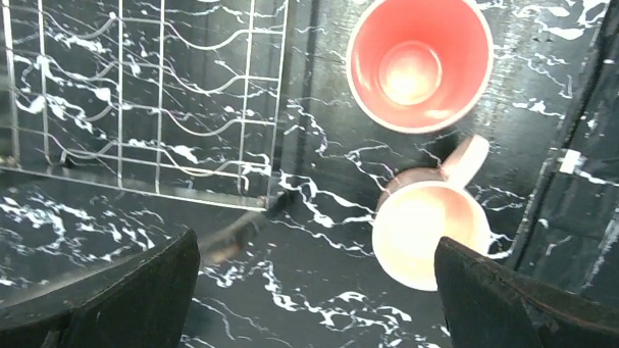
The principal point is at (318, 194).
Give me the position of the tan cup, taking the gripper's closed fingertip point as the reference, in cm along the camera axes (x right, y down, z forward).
10.5, -0.7, 23.9
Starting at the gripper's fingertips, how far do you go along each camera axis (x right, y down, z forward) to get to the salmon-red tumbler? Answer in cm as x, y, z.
9.3, -14.7, 20.8
